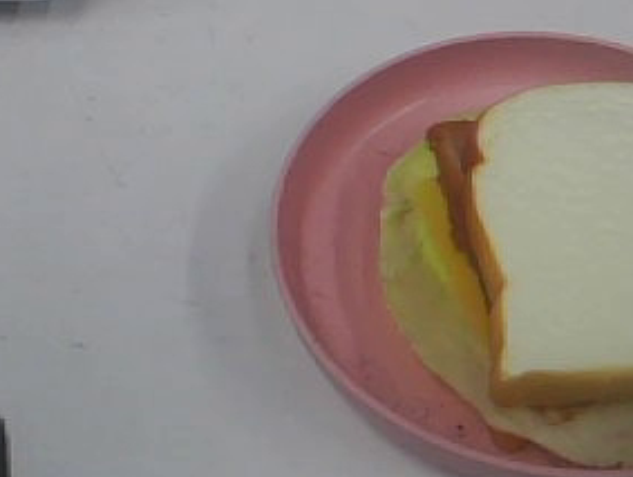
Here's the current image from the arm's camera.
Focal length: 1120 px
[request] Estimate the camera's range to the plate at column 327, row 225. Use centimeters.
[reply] 44.3 cm
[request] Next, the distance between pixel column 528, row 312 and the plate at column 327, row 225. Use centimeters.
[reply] 10.6 cm
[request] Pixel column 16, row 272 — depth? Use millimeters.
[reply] 445 mm
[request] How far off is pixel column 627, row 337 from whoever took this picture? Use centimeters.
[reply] 35.7 cm
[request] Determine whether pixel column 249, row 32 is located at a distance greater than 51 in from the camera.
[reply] no
